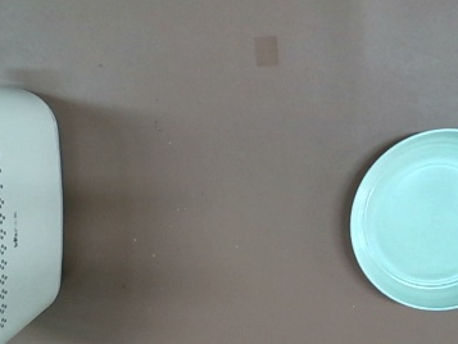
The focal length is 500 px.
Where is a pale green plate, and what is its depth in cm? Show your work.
Pixel: (444, 208)
Opposite edges: (443, 130), (443, 308)
Size in pixels = 308 - 130 = 178 px
Real size ≈ 19.7 cm
Distance from the camera = focal length * real size / size in pixels = 500 * 19.7 / 178 = 55.3 cm
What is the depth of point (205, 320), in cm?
57.9
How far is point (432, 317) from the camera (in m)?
0.575
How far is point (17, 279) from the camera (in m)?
0.444
